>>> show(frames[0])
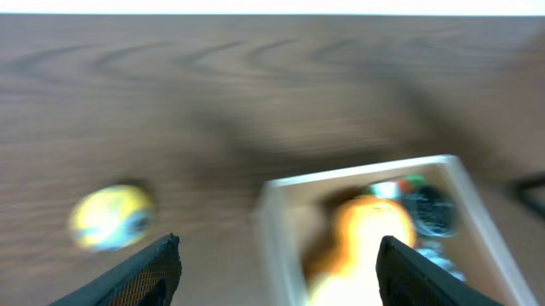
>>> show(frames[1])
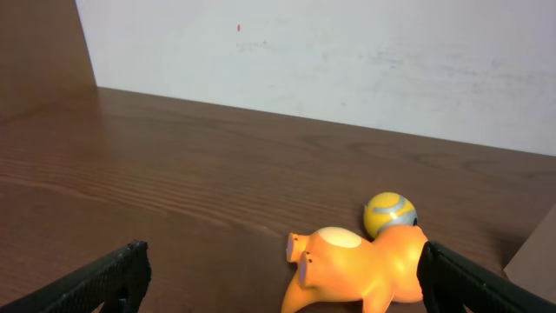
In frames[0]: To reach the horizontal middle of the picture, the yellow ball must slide right.
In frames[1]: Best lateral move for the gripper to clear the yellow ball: left.
